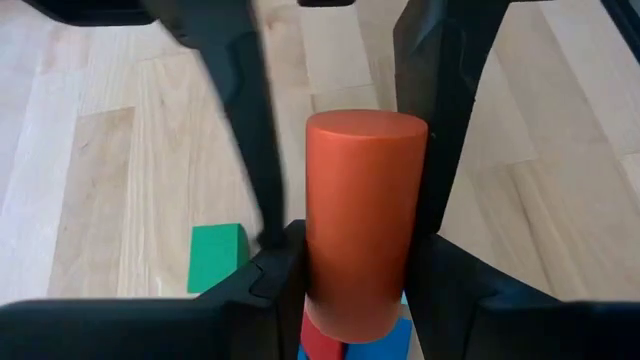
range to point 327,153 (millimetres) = 71
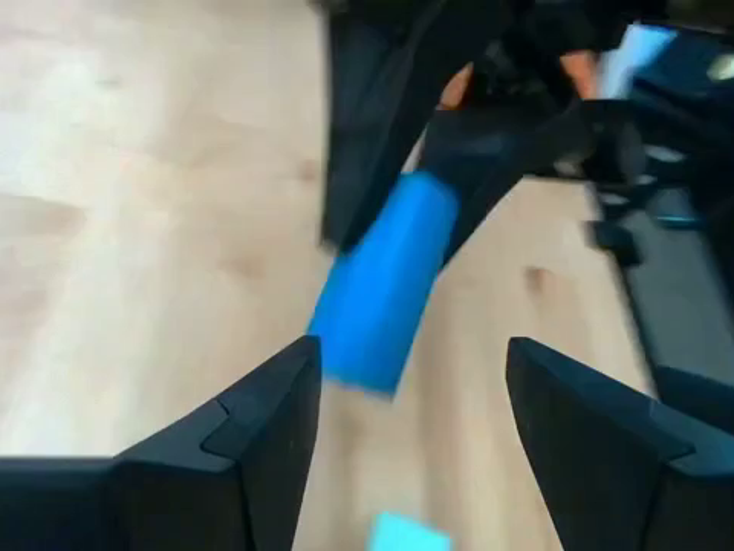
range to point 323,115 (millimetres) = 352
